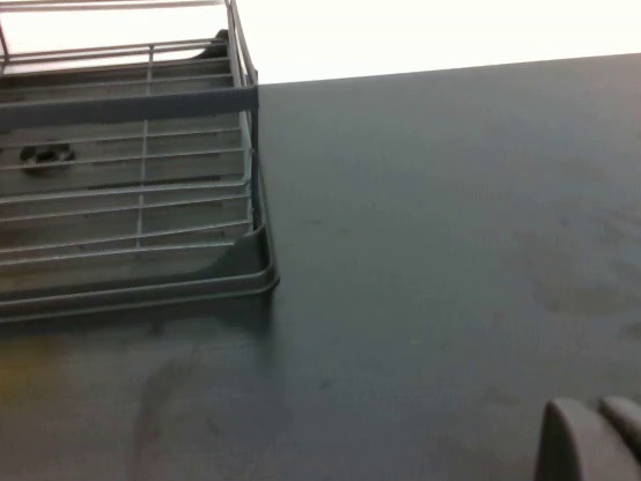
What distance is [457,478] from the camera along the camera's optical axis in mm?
321

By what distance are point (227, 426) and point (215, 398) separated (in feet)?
0.062

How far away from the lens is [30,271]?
0.429 meters

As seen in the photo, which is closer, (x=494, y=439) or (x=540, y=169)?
(x=494, y=439)

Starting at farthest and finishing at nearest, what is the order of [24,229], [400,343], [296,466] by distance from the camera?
1. [24,229]
2. [400,343]
3. [296,466]

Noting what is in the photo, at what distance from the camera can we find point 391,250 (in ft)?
1.477

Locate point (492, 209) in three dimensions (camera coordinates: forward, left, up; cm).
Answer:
(48.4, -11.8, 2.1)

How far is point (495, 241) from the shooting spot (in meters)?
0.457

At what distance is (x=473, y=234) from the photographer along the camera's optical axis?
0.462 metres

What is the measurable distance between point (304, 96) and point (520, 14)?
252 millimetres

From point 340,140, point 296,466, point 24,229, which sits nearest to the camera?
point 296,466

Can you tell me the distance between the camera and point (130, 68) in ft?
2.228

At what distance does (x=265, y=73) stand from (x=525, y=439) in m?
0.478

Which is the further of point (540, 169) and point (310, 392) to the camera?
point (540, 169)

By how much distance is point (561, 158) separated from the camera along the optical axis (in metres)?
0.535

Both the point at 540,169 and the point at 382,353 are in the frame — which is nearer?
the point at 382,353

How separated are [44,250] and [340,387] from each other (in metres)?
0.214

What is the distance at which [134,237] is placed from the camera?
444 millimetres

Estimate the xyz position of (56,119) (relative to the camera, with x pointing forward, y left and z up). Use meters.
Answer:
(0.334, 0.125, 0.057)

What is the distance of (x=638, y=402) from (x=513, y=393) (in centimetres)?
6.0

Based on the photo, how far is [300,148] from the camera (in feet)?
1.811

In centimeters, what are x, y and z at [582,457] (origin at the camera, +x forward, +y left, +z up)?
(9.4, -3.5, -2.9)

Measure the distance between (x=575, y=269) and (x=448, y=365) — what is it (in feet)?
0.386
